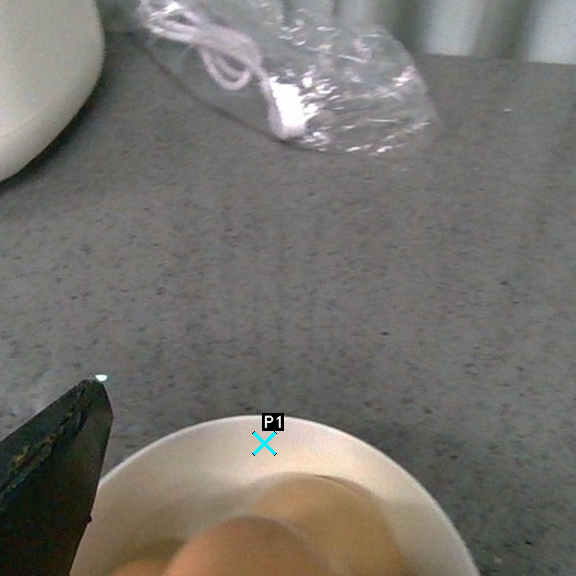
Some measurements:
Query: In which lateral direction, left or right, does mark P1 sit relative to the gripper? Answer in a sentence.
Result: That's left.
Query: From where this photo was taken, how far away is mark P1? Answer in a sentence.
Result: Its depth is about 184 mm.
